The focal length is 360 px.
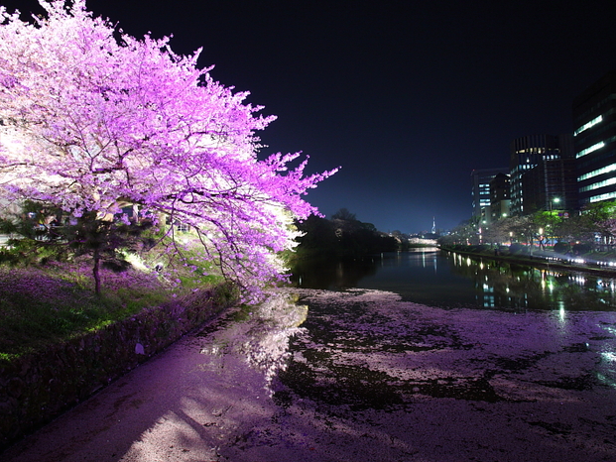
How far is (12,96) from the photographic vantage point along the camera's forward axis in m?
8.68

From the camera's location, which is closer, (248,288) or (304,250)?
(248,288)

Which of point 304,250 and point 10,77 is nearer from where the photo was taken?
point 10,77

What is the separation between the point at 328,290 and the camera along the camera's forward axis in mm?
20284

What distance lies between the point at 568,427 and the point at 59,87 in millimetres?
11773

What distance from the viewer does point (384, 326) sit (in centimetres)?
1151

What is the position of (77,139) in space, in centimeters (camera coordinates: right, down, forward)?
(-526, -210, 847)

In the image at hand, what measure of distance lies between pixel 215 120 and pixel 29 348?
675cm

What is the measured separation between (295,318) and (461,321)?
5682mm

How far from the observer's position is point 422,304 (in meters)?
15.2

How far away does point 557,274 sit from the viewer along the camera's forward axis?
26.3 meters

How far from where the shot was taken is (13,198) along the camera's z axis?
934 centimetres

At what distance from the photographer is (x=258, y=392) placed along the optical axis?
660 centimetres

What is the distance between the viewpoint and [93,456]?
479 cm

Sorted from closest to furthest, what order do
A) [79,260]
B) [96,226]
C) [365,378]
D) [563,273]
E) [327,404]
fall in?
[327,404]
[365,378]
[96,226]
[79,260]
[563,273]

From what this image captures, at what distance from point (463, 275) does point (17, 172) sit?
90.0 feet

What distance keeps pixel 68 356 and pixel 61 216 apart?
4232 mm

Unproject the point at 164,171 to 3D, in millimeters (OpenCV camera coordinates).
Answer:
(-3198, -1339, 8176)

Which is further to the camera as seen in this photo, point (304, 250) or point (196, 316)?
point (304, 250)

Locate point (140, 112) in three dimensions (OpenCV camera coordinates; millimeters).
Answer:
(-3711, -2632, 8155)

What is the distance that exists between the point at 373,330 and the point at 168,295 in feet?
20.7

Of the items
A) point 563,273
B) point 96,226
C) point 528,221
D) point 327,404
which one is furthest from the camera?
point 528,221

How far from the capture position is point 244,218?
8611 millimetres
